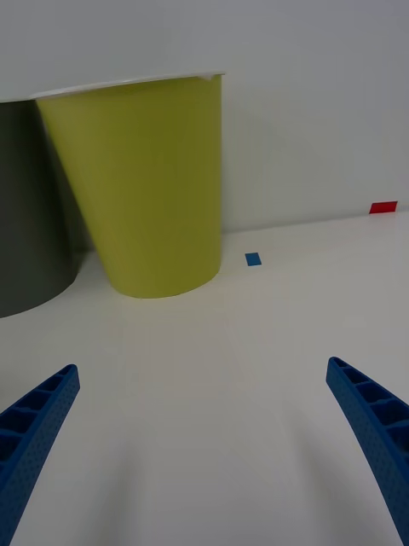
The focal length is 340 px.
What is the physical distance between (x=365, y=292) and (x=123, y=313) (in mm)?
275

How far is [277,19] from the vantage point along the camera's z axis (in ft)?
1.371

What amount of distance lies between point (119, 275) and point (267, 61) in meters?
0.342

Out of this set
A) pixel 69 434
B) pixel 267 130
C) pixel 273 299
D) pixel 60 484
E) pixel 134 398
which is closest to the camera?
pixel 60 484

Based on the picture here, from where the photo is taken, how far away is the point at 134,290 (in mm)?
405

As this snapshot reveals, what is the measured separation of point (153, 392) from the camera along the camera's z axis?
10.98 inches

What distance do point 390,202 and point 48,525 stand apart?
60.3cm

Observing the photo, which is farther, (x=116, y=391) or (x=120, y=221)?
(x=120, y=221)

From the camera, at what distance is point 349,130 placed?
0.493m

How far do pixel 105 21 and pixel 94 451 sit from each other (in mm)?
473

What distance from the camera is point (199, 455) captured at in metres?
0.227

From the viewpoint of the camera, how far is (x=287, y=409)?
0.252 metres

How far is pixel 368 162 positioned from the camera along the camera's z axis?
1.702 ft

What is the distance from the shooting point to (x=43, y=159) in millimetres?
384

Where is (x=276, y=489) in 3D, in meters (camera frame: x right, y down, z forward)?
(0.045, 0.132, 0.203)

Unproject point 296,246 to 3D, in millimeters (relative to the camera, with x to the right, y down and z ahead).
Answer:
(135, -40, 485)

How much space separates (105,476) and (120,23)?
1.595 ft

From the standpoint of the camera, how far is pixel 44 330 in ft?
1.226

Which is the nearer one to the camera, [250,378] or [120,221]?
[250,378]

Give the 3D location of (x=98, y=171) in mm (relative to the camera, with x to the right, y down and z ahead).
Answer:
(-101, -99, 322)

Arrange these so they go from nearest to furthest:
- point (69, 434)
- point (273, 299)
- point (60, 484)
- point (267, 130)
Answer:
1. point (60, 484)
2. point (69, 434)
3. point (273, 299)
4. point (267, 130)

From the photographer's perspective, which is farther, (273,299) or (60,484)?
(273,299)

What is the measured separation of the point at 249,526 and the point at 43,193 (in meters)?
0.378
